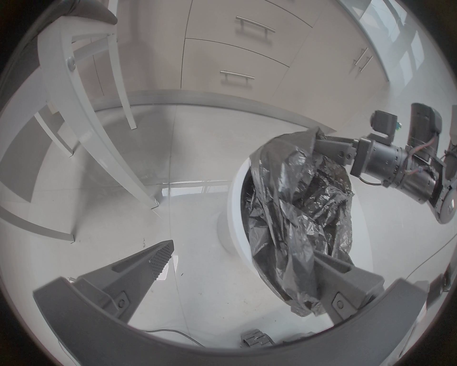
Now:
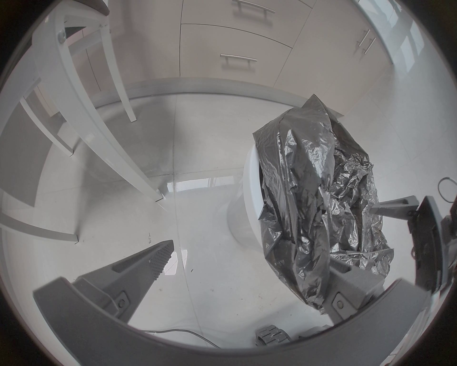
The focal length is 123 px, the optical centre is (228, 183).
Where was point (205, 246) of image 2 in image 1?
[195, 252]
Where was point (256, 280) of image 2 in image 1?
[242, 286]
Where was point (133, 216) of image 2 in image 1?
[129, 221]
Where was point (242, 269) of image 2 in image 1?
[229, 276]
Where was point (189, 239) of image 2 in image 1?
[180, 245]
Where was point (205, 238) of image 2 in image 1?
[196, 245]
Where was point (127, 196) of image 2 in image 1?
[124, 201]
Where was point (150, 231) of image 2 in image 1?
[144, 236]
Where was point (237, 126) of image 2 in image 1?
[232, 140]
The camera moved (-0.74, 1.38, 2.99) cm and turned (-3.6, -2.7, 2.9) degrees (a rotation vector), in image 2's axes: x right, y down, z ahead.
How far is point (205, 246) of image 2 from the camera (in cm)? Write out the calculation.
Match in image 1: (195, 252)
Lens distortion: too large to triangulate
Estimated depth ≈ 29.6 cm
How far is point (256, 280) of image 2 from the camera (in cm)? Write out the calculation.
Match in image 1: (242, 286)
Lens distortion: too large to triangulate
Estimated depth ≈ 28.3 cm
